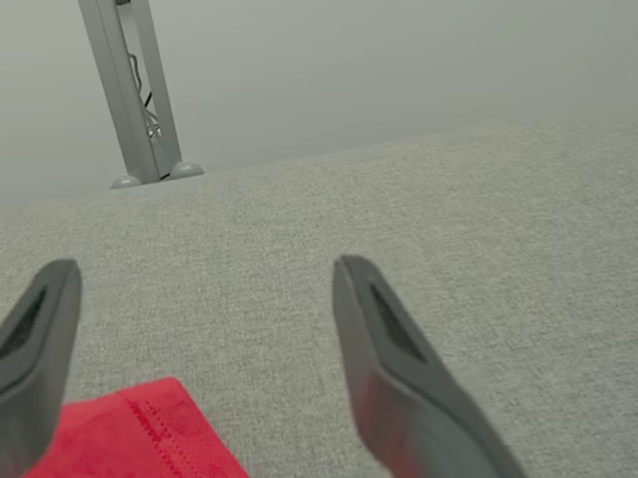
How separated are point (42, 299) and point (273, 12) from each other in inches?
23.38

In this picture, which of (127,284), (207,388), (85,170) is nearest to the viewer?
(207,388)

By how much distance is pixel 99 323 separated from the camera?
27.9 centimetres

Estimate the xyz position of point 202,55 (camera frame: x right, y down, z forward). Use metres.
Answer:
(-0.122, -0.194, 0.645)

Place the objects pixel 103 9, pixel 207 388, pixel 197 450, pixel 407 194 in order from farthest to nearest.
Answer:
pixel 103 9, pixel 407 194, pixel 207 388, pixel 197 450

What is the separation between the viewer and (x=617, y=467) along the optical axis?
0.215 m

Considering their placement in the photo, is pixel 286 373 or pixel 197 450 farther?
pixel 286 373

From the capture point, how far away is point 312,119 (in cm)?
71.0

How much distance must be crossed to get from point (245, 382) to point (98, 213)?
0.606 ft

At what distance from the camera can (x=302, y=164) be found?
1.380ft

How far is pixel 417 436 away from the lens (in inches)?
3.23

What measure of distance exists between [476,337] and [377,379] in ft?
0.597

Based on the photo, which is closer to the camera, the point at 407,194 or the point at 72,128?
the point at 407,194

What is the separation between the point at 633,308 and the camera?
0.274 meters

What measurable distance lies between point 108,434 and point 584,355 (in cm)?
17.1

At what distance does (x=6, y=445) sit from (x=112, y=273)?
253 millimetres

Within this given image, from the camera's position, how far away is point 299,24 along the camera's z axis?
0.645 m

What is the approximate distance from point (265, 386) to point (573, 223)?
175 mm

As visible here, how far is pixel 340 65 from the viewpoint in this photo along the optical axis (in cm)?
67.8

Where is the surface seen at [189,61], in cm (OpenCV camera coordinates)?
(-13.6, -18.8, 64.6)

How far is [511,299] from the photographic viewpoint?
283mm

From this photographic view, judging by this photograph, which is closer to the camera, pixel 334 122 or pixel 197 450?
pixel 197 450

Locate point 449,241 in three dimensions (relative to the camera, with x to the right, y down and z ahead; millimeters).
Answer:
(61, 1, 322)
